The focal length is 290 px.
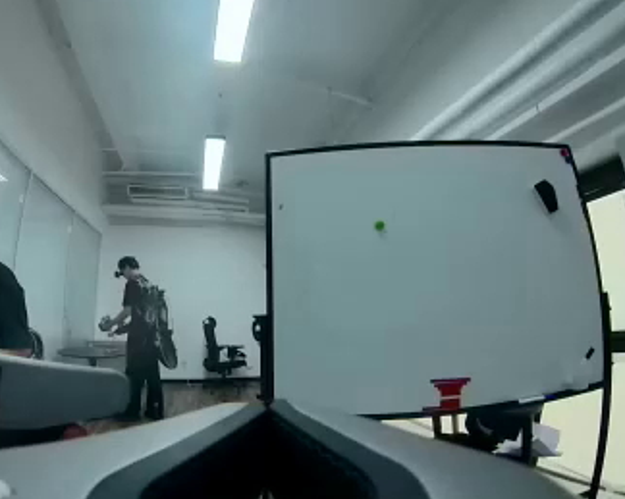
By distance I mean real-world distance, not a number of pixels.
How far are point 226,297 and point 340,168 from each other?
3896 millimetres

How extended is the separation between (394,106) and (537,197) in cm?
177.5

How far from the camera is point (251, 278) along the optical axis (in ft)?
15.380

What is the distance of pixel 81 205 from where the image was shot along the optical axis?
300.2cm

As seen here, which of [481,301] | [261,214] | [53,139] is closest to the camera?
[481,301]

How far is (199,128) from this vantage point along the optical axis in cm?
320.4

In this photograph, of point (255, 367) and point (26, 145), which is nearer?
point (26, 145)

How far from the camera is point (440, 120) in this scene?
1.380m

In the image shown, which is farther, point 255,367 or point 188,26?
point 255,367

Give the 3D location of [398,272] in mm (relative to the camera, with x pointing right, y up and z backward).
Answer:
(276, -73, -929)

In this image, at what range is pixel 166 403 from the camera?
3.074 m

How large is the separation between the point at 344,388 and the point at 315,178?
704mm

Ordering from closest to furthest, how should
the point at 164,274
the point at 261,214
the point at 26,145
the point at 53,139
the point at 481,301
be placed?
the point at 481,301 → the point at 26,145 → the point at 53,139 → the point at 164,274 → the point at 261,214

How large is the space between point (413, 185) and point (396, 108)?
68.55 inches

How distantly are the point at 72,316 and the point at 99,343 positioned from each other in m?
0.725

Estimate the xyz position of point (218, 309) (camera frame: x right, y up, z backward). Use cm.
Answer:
(-147.1, -95.3, -438.1)

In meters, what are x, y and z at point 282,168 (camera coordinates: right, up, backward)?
(-0.104, 0.293, -1.026)

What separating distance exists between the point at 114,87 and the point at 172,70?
0.705 meters

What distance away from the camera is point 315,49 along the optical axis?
226.2 cm

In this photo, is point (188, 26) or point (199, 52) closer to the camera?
point (188, 26)

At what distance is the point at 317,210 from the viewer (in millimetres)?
986

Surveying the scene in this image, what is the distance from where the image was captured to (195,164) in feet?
12.633

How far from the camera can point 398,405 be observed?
32.96 inches
